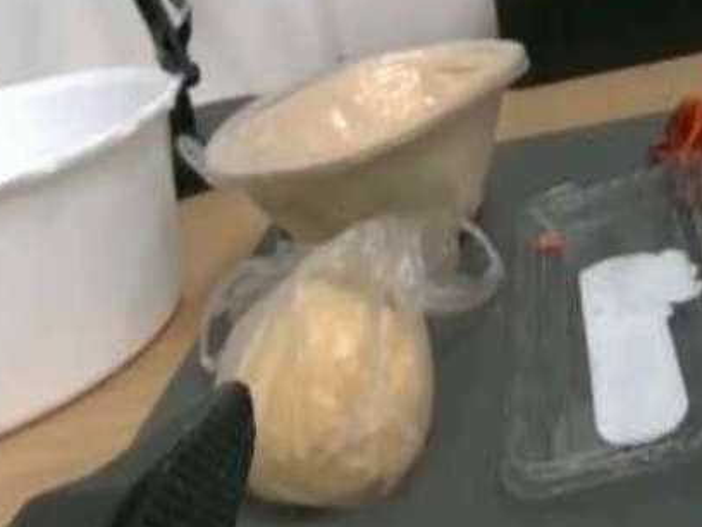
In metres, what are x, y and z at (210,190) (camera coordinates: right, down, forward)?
(-0.105, -0.042, 0.695)

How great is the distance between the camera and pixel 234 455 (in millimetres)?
119

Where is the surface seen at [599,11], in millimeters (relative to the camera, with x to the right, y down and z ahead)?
(212, -162, 693)

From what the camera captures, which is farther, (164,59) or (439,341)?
(164,59)

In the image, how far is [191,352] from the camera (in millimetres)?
449

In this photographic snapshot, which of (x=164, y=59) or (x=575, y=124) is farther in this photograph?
(x=164, y=59)

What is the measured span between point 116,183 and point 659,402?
10.61 inches

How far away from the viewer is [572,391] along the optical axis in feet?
1.019

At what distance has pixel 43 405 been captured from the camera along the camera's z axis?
1.415ft

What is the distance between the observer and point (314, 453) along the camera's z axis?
11.48 inches

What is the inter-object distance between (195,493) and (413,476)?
20.8 centimetres

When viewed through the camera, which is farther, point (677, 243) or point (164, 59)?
point (164, 59)

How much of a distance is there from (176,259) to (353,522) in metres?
0.234

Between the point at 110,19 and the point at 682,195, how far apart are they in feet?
2.127

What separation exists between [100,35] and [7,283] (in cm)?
53.5

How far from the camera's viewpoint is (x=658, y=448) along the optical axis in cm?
26.3

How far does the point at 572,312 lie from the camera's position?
1.181 ft

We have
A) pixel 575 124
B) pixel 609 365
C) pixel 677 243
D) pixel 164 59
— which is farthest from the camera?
pixel 164 59

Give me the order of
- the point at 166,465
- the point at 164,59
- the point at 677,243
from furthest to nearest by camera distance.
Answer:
the point at 164,59 > the point at 677,243 > the point at 166,465

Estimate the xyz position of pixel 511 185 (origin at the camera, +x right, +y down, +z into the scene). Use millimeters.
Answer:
(104, -38, 530)

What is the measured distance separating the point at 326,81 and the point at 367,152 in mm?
158

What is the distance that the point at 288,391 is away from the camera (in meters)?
0.294

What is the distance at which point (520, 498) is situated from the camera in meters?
0.277
